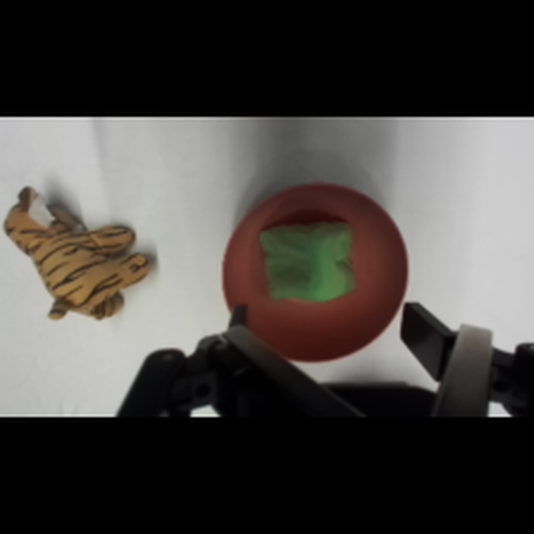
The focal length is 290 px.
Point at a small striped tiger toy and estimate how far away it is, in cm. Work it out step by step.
Position in the image: (75, 256)
Edges: (12, 241), (126, 287)
Span in pixels = sqrt((126 - 12)^2 + (287 - 241)^2) = 123 px
Real span: about 11.3 cm
Distance from the camera = focal length * real span / span in pixels = 290 * 11.3 / 123 = 26.6 cm
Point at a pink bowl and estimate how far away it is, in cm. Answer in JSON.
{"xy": [284, 327], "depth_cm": 31.6}
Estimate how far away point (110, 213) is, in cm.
31.7
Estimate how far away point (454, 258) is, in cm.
32.5
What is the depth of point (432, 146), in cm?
29.9
